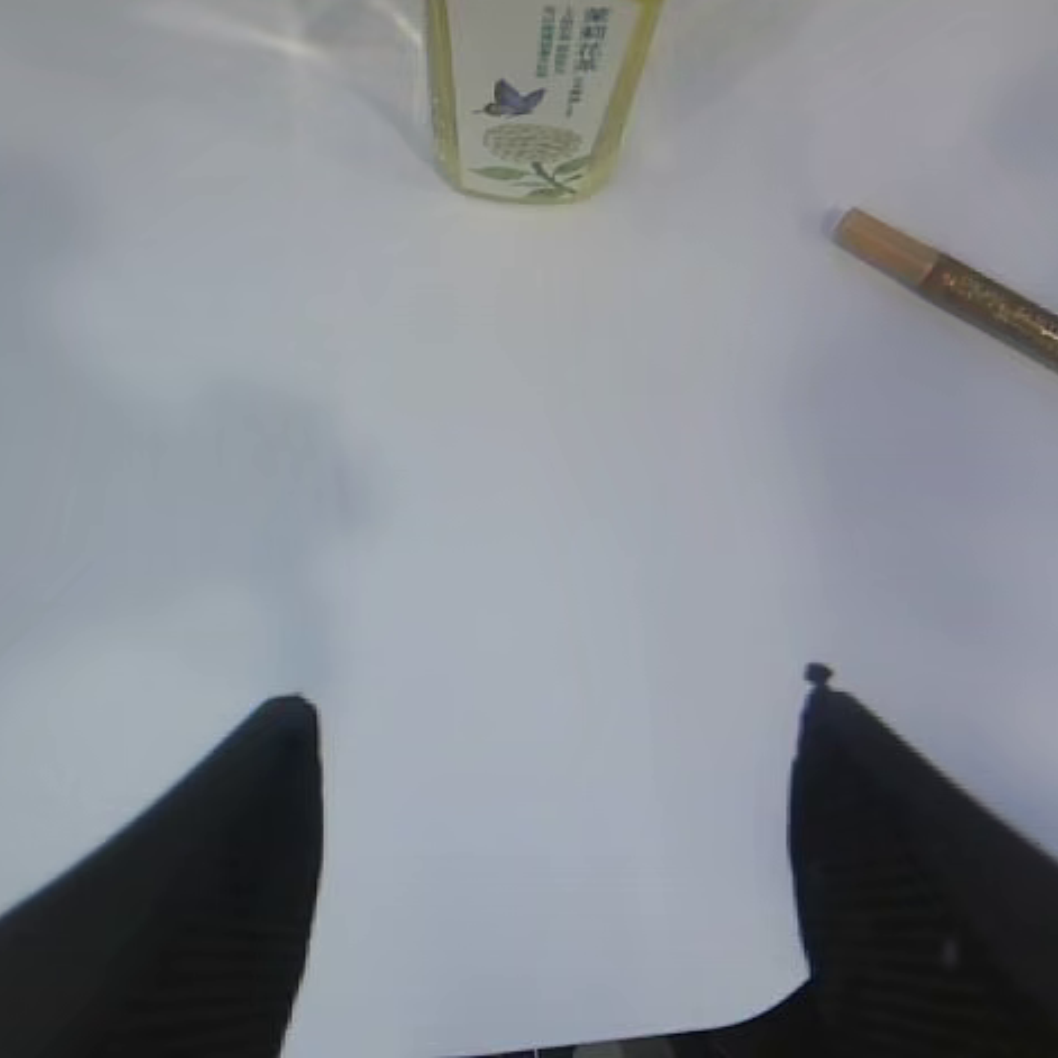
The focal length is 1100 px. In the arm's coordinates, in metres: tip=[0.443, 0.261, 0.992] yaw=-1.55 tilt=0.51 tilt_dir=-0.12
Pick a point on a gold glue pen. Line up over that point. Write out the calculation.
Gold glue pen: pixel (937, 277)
Where the gripper would land: (492, 680)
Gap right in the image ≈ 0.144 m
Gap up in the image ≈ 0.131 m
Image right, in the arm's axes = (cos(yaw), sin(yaw)) = (cos(-1.55), sin(-1.55)) = (0.021, -1.000)
Image up, in the arm's axes = (-sin(yaw), cos(yaw)) = (1.000, 0.021)
Move = gap right · image right + gap up · image up = 0.144 · (0.021, -1.000) + 0.131 · (1.000, 0.021) = (0.134, -0.141) m
New position = tip + move = (0.443, 0.261) + (0.134, -0.141) = (0.577, 0.120) m
Length of the move = √(0.134² + (-0.141)²) = 0.195 m
Lined up before moving (within 0.02 m)? 0.195 ≥ 0.02, so no
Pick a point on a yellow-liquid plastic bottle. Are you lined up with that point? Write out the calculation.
Yellow-liquid plastic bottle: pixel (540, 59)
Where the gripper would land: (492, 680)
Gap right in the image ≈ 0.007 m
Gap up in the image ≈ 0.155 m
Image right, in the arm's axes = (cos(yaw), sin(yaw)) = (cos(-1.55), sin(-1.55)) = (0.021, -1.000)
Image up, in the arm's axes = (-sin(yaw), cos(yaw)) = (1.000, 0.021)
Move = gap right · image right + gap up · image up = 0.007 · (0.021, -1.000) + 0.155 · (1.000, 0.021) = (0.155, -0.004) m
New position = tip + move = (0.443, 0.261) + (0.155, -0.004) = (0.598, 0.257) m
Length of the move = √(0.155² + (-0.004)²) = 0.155 m
Lined up (within 0.02 m)? 0.155 ≥ 0.02, so no
